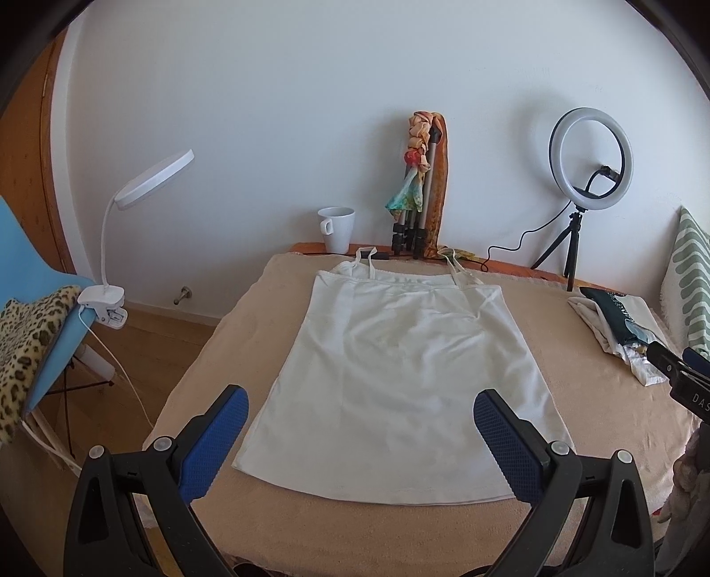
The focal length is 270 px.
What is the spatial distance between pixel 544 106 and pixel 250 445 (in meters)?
0.827

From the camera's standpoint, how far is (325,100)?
1.570ft

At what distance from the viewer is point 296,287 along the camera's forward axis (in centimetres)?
49.1

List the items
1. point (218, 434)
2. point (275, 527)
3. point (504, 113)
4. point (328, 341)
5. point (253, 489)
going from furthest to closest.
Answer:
point (504, 113), point (328, 341), point (253, 489), point (275, 527), point (218, 434)

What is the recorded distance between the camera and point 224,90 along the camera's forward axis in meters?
0.464

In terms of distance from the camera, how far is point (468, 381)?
315mm

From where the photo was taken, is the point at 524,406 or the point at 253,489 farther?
the point at 524,406

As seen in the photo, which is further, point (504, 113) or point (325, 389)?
point (504, 113)

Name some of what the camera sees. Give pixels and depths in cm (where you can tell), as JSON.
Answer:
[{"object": "blue chair", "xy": [33, 263]}, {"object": "white mug", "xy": [336, 229], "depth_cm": 57.7}, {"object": "clip-on lamp", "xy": [155, 179], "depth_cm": 17.0}]

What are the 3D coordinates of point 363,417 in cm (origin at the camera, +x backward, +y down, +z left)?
(-27.3, 11.8, -0.4)

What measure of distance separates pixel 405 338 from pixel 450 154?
0.432 metres

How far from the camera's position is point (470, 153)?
50.7 cm

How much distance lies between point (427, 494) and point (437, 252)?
0.529 meters

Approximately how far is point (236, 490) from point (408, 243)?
23.52 inches

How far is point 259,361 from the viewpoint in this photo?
13.52 inches

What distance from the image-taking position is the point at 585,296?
45.1 centimetres

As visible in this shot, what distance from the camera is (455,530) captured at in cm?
17.2

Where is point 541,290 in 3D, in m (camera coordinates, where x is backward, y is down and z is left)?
(-0.519, -0.034, -0.413)
